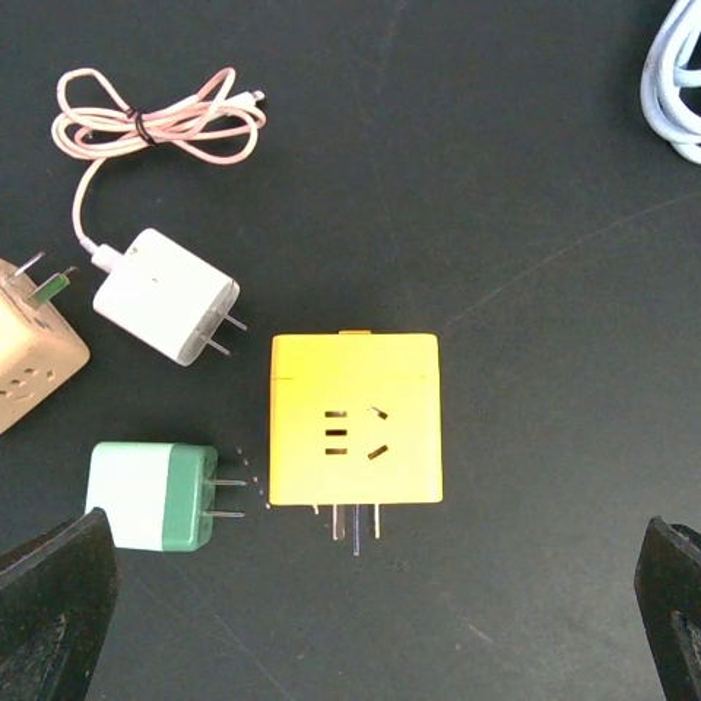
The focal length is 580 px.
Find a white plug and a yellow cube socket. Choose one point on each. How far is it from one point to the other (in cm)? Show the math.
White plug: at (164, 295), depth ≈ 23.1 cm
Yellow cube socket: at (355, 412), depth ≈ 19.6 cm
Offset in the image plane ≈ 9.0 cm
Depth offset = 23.1 - 19.6 = 3.5 cm
Total distance = √(offset in the image plane² + depth offset²) = √(9.0² + 3.5²) = 9.7 cm
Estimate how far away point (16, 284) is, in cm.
23.0
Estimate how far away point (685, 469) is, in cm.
25.7
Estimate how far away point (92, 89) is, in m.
0.272
